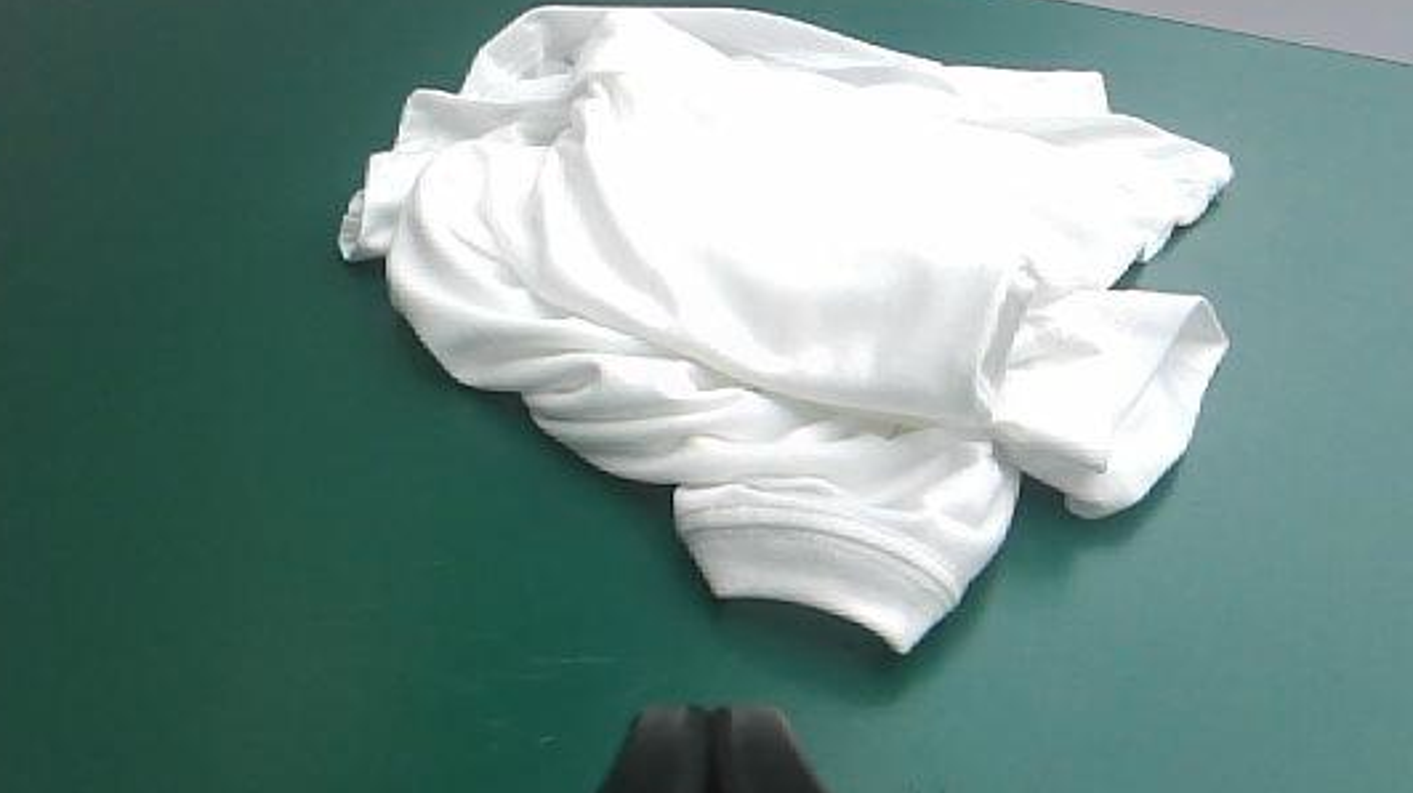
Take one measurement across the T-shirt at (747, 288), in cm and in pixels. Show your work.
True span ≈ 31.3 cm
Endpoints: (365, 174), (1196, 422)
Apparent span = √((1196 − 365)² + (422 − 174)²) = 867 px
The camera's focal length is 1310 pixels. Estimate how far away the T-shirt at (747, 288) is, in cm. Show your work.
Distance = focal length × true span / apparent span = 1310 × 31.3 / 867 = 47.3 cm
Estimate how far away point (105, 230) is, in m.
0.51
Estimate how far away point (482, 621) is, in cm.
35.8
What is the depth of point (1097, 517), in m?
0.39
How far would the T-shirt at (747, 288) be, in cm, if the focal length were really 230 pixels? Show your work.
Distance = focal length × true span / apparent span = 230 × 31.3 / 867 = 8.3 cm
